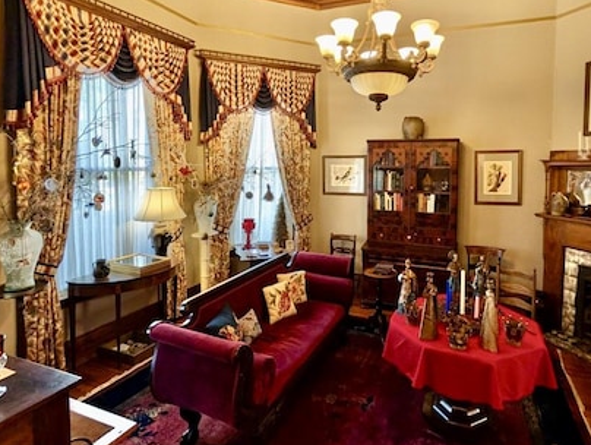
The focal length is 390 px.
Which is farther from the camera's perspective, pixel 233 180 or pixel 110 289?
pixel 233 180

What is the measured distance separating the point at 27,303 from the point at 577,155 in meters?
5.16

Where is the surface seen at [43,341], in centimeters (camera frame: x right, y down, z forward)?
(-186, 86, 326)

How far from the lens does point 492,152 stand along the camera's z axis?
14.7 ft

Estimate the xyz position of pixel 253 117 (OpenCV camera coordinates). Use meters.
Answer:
(-0.51, -1.35, 4.96)

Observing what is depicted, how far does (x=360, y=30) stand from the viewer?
15.9ft

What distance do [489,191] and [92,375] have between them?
448 cm

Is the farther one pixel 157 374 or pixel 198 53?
pixel 198 53

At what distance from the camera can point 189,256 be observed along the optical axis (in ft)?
15.9

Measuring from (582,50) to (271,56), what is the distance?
3.61 metres

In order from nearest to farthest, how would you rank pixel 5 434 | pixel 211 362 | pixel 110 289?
pixel 5 434
pixel 211 362
pixel 110 289

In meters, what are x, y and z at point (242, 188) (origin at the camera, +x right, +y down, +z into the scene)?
(-0.65, -0.47, 5.09)

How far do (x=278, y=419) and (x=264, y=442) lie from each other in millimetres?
253

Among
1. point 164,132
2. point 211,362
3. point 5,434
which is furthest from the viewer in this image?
point 164,132

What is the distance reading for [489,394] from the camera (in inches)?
95.4

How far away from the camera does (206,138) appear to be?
4.58 meters

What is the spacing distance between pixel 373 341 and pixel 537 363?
1.86 meters

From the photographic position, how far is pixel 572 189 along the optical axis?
13.0 ft

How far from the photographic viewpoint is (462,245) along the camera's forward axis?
4811mm

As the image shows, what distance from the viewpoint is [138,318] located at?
428 cm

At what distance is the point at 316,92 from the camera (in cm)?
531

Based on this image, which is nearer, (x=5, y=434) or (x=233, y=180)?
(x=5, y=434)

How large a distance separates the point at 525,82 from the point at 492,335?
10.6ft
